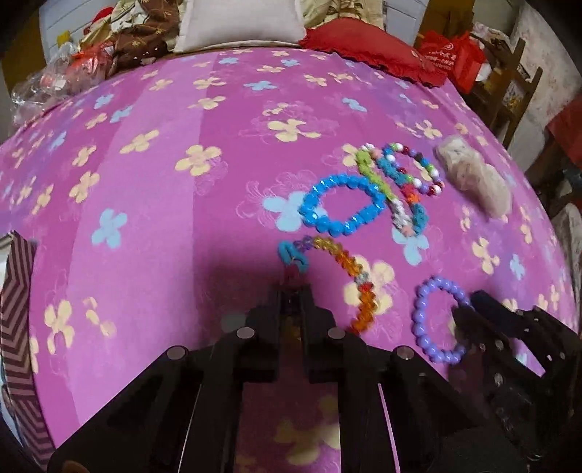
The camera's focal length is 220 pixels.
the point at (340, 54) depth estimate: 38.7cm
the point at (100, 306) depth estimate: 10.4cm
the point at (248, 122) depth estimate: 20.5cm
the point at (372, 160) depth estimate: 19.8cm
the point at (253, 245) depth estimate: 14.2cm
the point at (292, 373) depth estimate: 10.7cm
